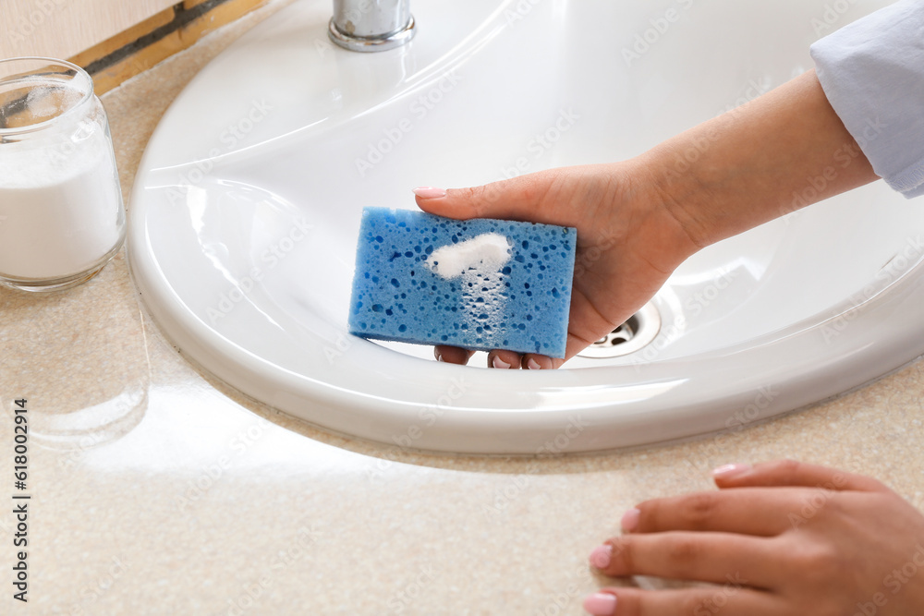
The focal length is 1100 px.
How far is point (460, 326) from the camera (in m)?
0.503
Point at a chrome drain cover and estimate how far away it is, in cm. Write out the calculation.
Position in the image: (627, 335)
Opposite edges: (578, 356), (660, 316)
Apparent span = sqrt((660 - 578)**2 + (356 - 316)**2) = 91 px
True span ~ 5.3 cm
Depth = focal length * true span / apparent span = 1100 * 5.3 / 91 = 64.1 cm
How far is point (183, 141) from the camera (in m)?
0.532
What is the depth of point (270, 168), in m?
0.548
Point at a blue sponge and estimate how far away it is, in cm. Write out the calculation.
Position in the image: (462, 282)
Opposite edges: (357, 272), (569, 291)
Apparent span = sqrt((569 - 357)**2 + (291 - 272)**2) = 213 px
True span ~ 9.8 cm
Depth = focal length * true span / apparent span = 1100 * 9.8 / 213 = 50.6 cm
